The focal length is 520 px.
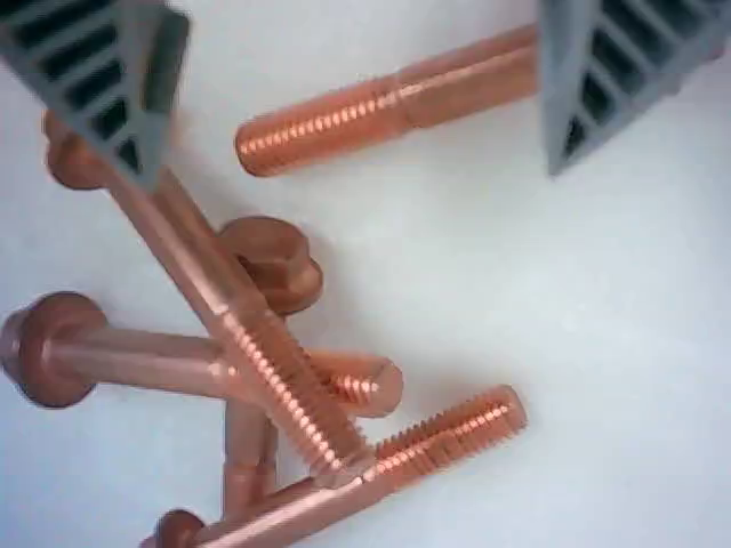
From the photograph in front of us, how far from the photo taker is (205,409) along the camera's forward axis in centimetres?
15.2

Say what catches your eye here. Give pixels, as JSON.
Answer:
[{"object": "lone bolt", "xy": [388, 104]}]

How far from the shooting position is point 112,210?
16.2 centimetres
